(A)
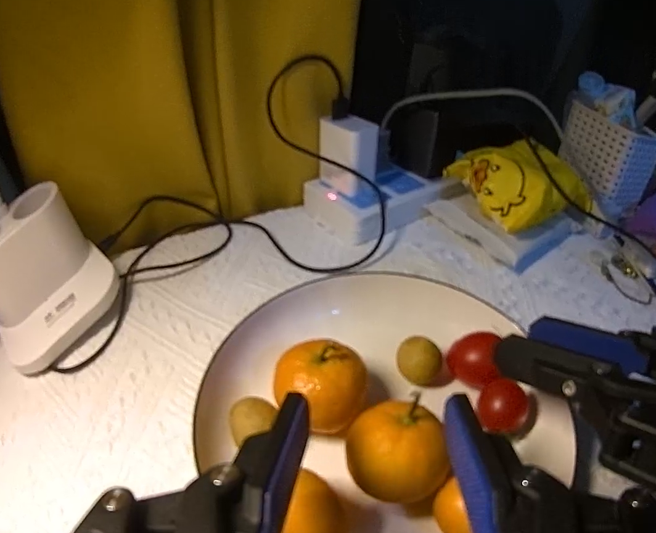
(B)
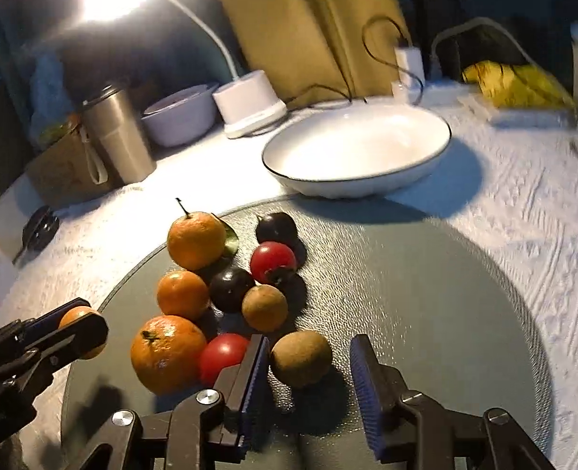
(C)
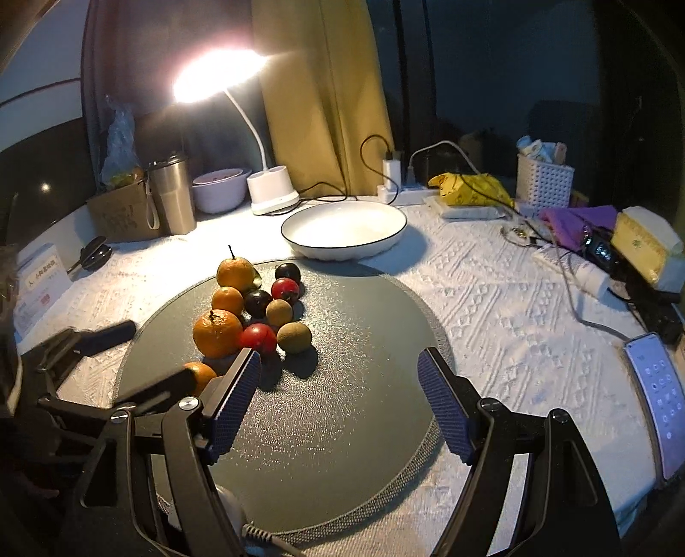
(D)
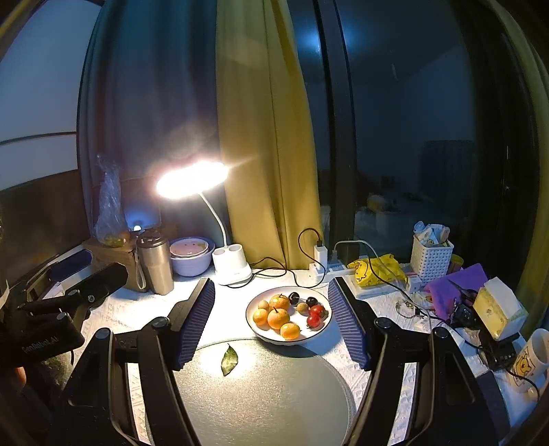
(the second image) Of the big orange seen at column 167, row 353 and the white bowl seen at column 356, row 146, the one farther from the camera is the white bowl.
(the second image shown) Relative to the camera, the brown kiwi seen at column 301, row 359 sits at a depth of 114 millimetres.
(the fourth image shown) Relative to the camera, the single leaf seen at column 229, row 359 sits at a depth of 314 millimetres.
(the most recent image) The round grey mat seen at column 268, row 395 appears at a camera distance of 245 millimetres.
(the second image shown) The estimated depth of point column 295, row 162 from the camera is 290 millimetres.
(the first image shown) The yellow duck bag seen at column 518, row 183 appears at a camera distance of 268 millimetres.
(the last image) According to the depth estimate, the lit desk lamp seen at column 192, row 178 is 411 millimetres from the camera.
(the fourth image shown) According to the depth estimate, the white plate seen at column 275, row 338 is 363 millimetres from the camera.
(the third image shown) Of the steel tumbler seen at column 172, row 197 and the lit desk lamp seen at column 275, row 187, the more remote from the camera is the lit desk lamp.
